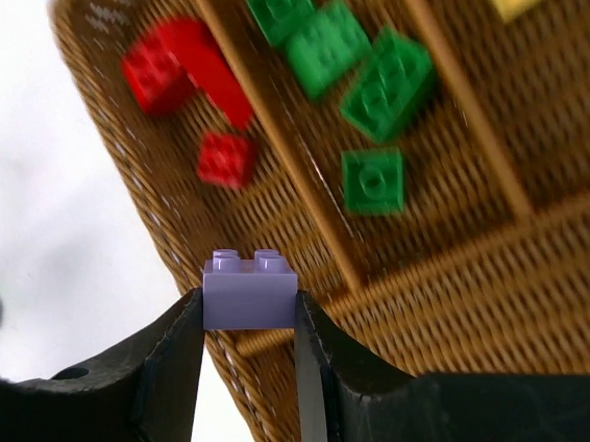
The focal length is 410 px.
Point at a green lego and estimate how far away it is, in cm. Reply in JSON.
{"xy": [329, 46], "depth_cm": 22.8}
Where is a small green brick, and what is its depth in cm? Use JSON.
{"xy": [373, 172], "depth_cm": 22.4}
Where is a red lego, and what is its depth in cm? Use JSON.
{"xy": [227, 158], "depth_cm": 26.5}
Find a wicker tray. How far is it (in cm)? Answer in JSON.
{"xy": [470, 280], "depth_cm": 23.0}
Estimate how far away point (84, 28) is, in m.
0.276
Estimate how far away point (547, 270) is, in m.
0.213
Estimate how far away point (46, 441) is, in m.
0.048
